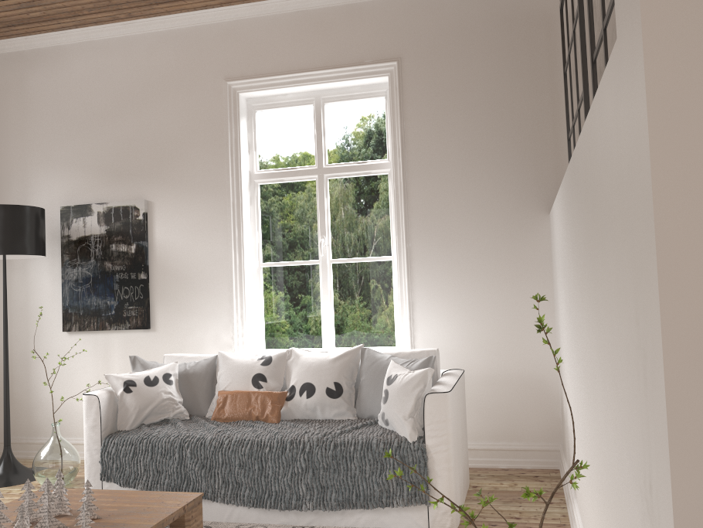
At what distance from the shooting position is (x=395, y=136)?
14.6 feet

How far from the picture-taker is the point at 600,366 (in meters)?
1.72

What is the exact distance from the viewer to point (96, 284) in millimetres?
4894

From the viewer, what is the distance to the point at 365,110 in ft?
15.4

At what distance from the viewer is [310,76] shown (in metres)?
4.59

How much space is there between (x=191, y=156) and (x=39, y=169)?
4.03ft

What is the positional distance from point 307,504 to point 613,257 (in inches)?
92.2

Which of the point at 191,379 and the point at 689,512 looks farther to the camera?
the point at 191,379

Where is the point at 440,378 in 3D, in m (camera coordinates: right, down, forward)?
(0.48, 0.61, 3.65)

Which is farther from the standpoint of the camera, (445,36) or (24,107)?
(24,107)

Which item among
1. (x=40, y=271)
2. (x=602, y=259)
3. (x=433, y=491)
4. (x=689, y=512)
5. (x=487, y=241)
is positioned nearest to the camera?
(x=689, y=512)

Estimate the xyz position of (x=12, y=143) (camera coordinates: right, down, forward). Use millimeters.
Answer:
(-2538, -904, 5142)

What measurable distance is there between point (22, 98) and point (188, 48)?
1379mm

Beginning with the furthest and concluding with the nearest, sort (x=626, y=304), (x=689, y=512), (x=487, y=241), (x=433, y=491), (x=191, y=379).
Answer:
(x=487, y=241)
(x=191, y=379)
(x=433, y=491)
(x=626, y=304)
(x=689, y=512)

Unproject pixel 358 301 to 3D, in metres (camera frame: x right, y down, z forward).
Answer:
(0.05, 0.26, 4.67)

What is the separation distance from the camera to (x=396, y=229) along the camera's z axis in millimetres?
4438

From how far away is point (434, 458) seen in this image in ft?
10.4

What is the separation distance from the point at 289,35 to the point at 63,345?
2.73m

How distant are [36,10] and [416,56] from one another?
2.57 m

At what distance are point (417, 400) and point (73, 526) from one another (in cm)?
156

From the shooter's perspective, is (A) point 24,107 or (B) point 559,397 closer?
(B) point 559,397

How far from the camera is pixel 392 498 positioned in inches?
125

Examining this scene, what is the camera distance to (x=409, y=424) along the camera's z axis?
10.5ft
